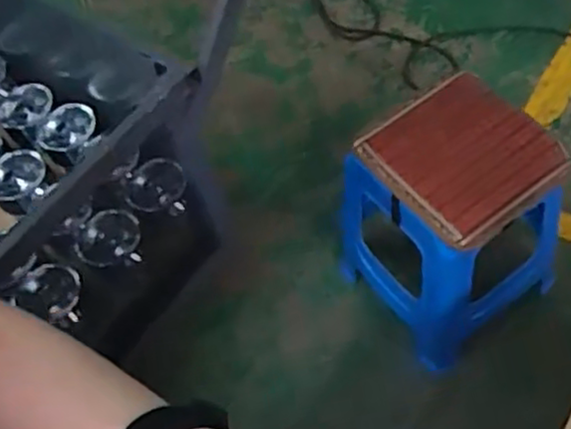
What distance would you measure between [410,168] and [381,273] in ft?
1.103

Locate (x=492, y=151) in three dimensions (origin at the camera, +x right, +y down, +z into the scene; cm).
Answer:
(34.9, -10.7, 113.7)

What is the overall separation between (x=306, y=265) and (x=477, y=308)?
1.457ft

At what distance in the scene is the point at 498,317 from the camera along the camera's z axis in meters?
1.587

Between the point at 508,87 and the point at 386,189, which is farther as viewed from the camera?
the point at 508,87

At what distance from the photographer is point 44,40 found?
56.17 inches

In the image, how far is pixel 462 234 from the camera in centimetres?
106.7

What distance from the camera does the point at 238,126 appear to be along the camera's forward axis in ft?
6.345

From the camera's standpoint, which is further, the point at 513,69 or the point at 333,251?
the point at 513,69

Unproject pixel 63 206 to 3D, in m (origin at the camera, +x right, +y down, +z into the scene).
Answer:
(-0.396, -0.014, 1.300)

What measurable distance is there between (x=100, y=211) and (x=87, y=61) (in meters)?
0.304

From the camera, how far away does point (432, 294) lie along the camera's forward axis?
127.5cm

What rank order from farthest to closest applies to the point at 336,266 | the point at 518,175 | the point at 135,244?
the point at 336,266 → the point at 135,244 → the point at 518,175

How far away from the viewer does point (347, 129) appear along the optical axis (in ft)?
5.948

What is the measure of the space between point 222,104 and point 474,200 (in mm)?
1031

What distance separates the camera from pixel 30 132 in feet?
4.793

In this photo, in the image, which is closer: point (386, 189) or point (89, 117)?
point (386, 189)

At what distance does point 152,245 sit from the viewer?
1.293 meters

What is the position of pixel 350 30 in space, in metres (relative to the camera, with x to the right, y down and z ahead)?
(0.189, -0.526, 1.994)

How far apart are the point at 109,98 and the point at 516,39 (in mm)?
1107

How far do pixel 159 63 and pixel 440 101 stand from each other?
1.618 feet

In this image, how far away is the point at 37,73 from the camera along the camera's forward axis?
1514 millimetres

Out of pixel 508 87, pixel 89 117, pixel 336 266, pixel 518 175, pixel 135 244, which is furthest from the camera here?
pixel 508 87
